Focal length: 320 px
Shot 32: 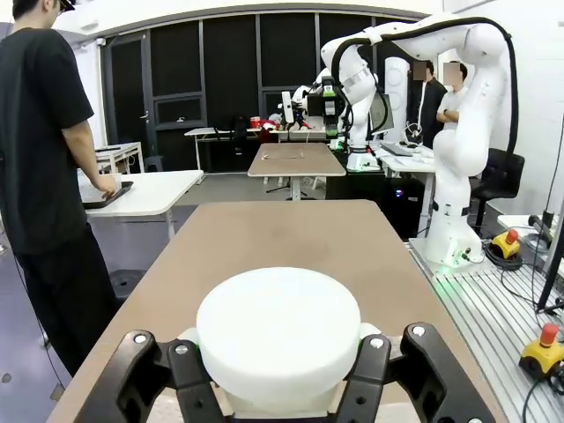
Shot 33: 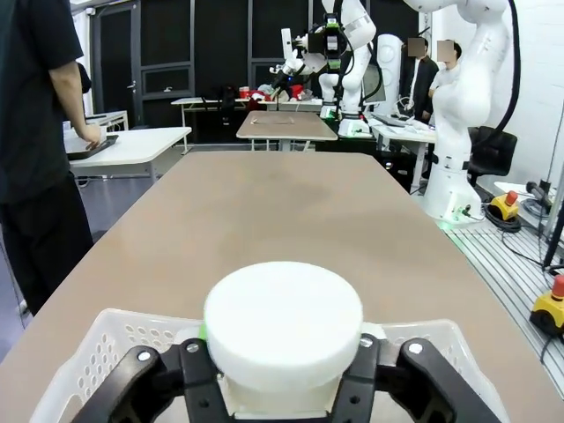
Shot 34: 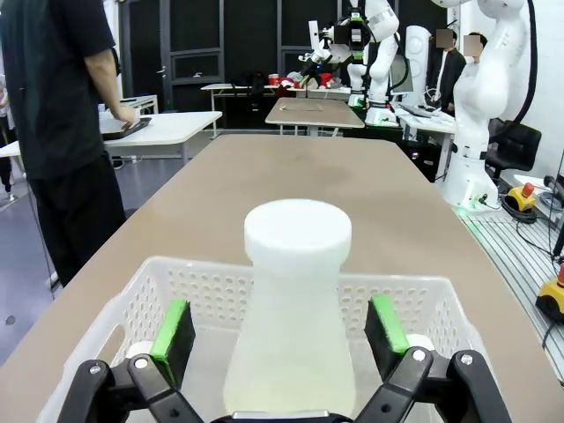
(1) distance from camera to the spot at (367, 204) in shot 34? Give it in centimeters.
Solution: Approximately 57.3 centimeters.
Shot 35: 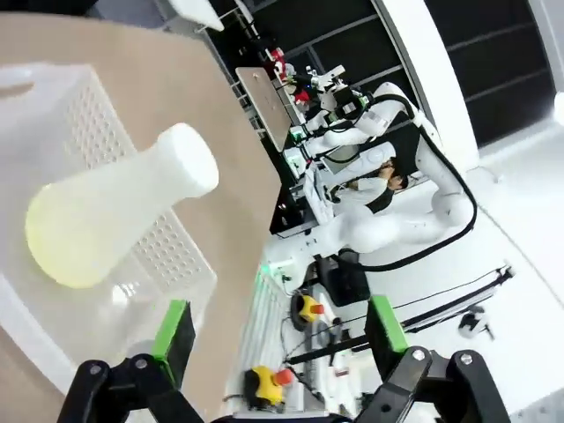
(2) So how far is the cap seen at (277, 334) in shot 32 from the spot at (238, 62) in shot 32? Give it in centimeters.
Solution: About 469.5 centimeters.
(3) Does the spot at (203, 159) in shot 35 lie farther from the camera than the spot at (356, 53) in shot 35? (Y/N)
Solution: N
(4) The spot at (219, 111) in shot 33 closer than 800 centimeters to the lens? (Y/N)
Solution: Y
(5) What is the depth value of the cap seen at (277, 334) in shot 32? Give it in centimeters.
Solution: About 8.7 centimeters from the camera.
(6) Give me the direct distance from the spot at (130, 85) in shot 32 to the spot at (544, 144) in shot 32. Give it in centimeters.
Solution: Approximately 542.1 centimeters.
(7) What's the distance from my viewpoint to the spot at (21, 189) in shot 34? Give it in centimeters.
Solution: Close to 286.9 centimeters.
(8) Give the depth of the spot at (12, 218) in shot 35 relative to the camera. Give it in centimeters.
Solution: Around 20.9 centimeters.
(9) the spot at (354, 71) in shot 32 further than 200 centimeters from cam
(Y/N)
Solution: N
